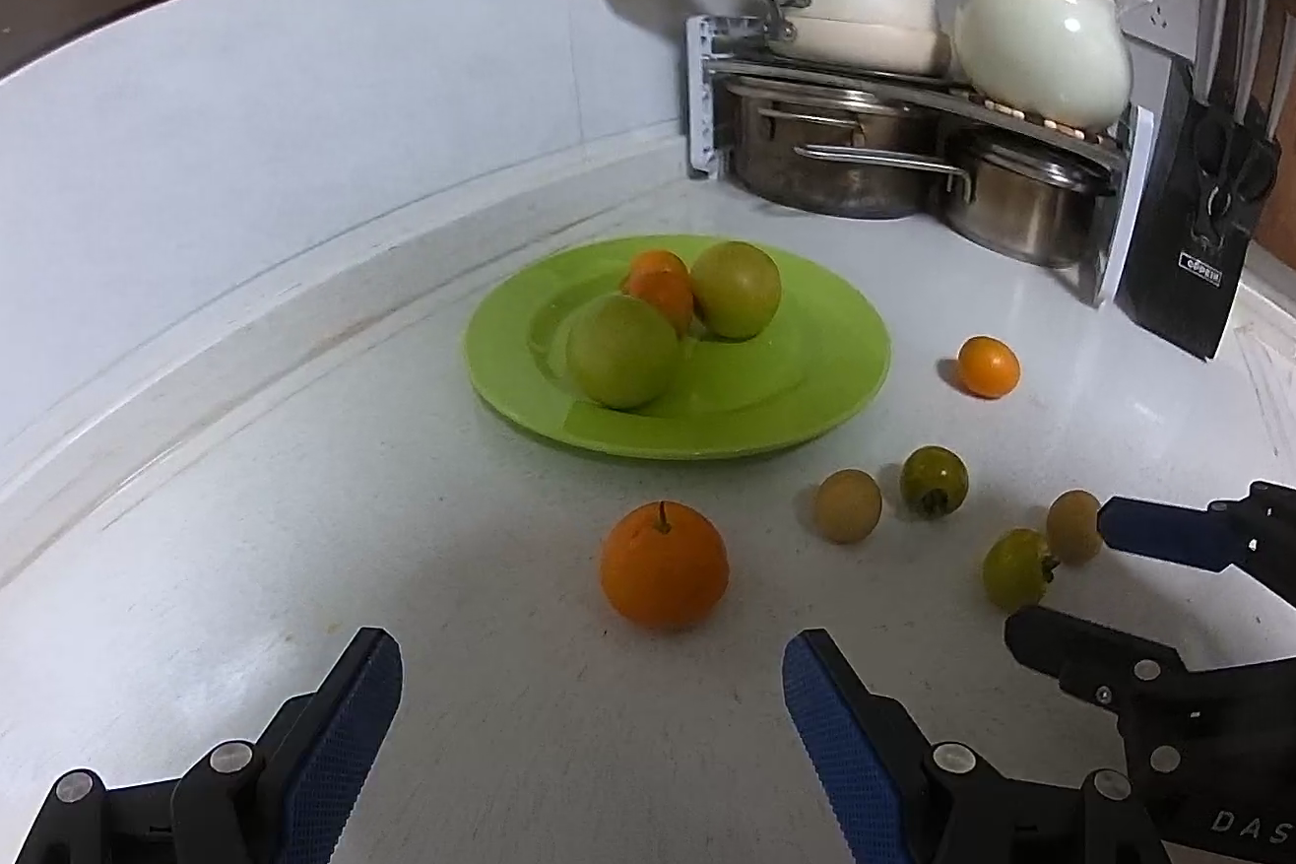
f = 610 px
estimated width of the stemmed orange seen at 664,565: 0.040 m.
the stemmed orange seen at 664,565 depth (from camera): 0.175 m.
